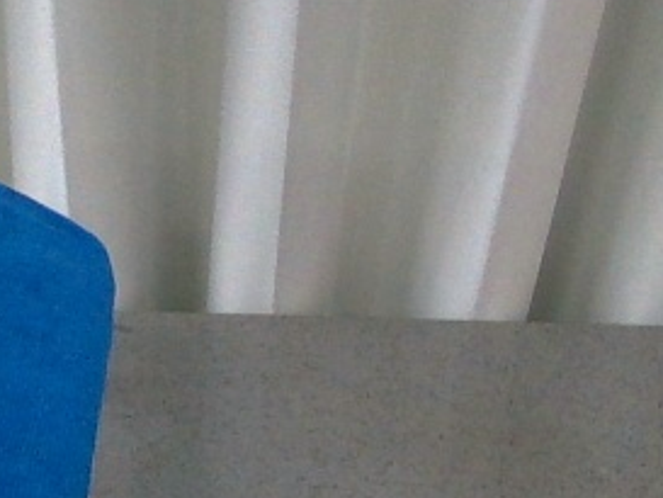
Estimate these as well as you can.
Compute the depth difference, the point at (635,372) minus the point at (222,426).
[A] 7 inches
[B] 5 inches
B
Work out how far the point at (516,236) is from the camera's viewpoint.
[A] 17 inches
[B] 28 inches
B
Judging by depth only, is the point at (110,156) nearer to the viewer than the point at (542,270)?
[A] Yes
[B] No
A
Measure the point at (222,426) to the point at (635,372), straight line.
[A] 12 inches
[B] 19 inches
A
How far would I have to move to get from the point at (516,236) to the point at (406,132) in a straight line?
[A] 1 inch
[B] 2 inches
[C] 7 inches
[D] 4 inches
D
